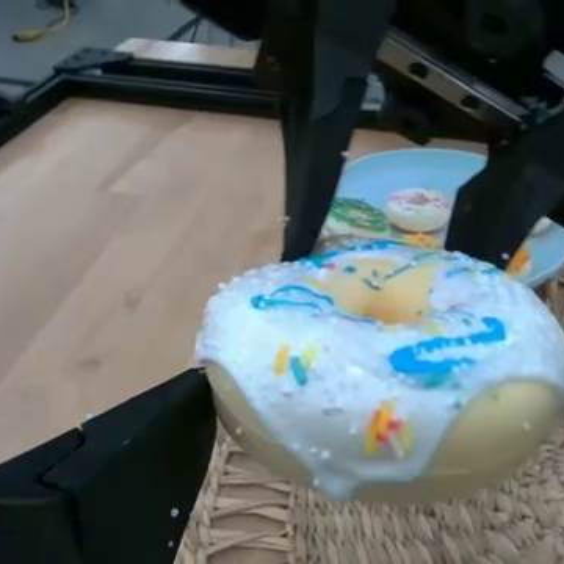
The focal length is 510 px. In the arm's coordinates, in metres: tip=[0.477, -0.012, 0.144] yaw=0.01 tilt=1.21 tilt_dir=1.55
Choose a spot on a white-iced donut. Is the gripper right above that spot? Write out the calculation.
White-iced donut: at (386, 357)
Going straight down, the gripper lands at: (397, 375)
Error right in the image ≈ -0.005 m
Error up in the image ≈ -0.013 m (measured parallel to the ground, though from here the point appears above the landing spot)
Image right, in the arm's axes = (cos(yaw), sin(yaw)) = (cos(0.01), sin(0.01)) = (1.000, 0.010)
Image up, in the arm's axes = (-sin(yaw), cos(yaw)) = (-0.010, 1.000)
Move = error right × image right + error up × image up = -0.005 × (1.000, 0.010) + (-0.013) × (-0.010, 1.000) = (-0.005, -0.013) m
Target = tip + move = (0.477, -0.012) + (-0.005, -0.013) = (0.472, -0.025) m
Length of the move = √((-0.005)² + (-0.013)²) = 0.014 m
Lined up (within 0.02 m)? 0.014 < 0.02, so yes
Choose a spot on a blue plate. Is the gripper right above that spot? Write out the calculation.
Blue plate: at (383, 173)
Going straight down, the gripper lands at: (397, 375)
Error right in the image ≈ 0.022 m (measured parallel to the ground, though from here the point appears left of the landing spot)
Error up in the image ≈ 0.291 m
Image right, in the arm's axes = (cos(yaw), sin(yaw)) = (cos(0.01), sin(0.01)) = (1.000, 0.010)
Image up, in the arm's axes = (-sin(yaw), cos(yaw)) = (-0.010, 1.000)
Move = error right × image right + error up × image up = 0.022 × (1.000, 0.010) + 0.291 × (-0.010, 1.000) = (0.019, 0.291) m
Target = tip + move = (0.477, -0.012) + (0.019, 0.291) = (0.496, 0.279) m
Length of the move = √(0.019² + 0.291²) = 0.292 m
Lined up (within 0.02 m)? 0.292 ≥ 0.02, so no
